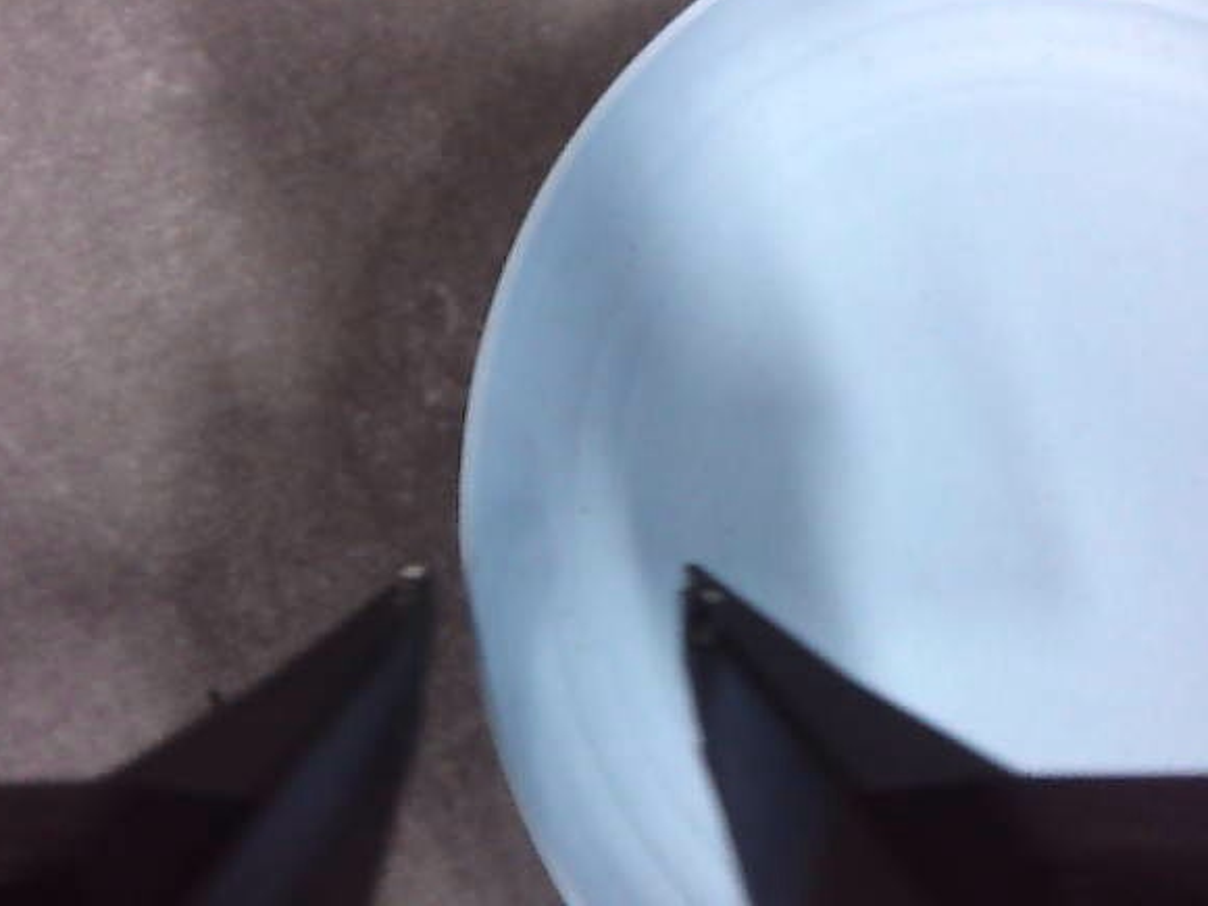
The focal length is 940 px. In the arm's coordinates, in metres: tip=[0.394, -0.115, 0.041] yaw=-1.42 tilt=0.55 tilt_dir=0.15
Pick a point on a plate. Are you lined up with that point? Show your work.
Plate: pixel (848, 323)
Where the gripper would land: (557, 598)
Gap right in the picture ≈ 0.050 m
Gap up in the picture ≈ 0.046 m
Picture right, in the arm's axes = (cos(yaw), sin(yaw)) = (cos(-1.42), sin(-1.42)) = (0.150, -0.989)
Picture up, in the arm's axes = (-sin(yaw), cos(yaw)) = (0.989, 0.150)
Move = gap right × picture right + gap up × picture up = 0.050 × (0.150, -0.989) + 0.046 × (0.989, 0.150) = (0.053, -0.043) m
New position = tip + move = (0.394, -0.115) + (0.053, -0.043) = (0.447, -0.158) m
Distance to move = √(0.053² + (-0.043)²) = 0.068 m
Lined up (within 0.02 m)? 0.068 ≥ 0.02, so no
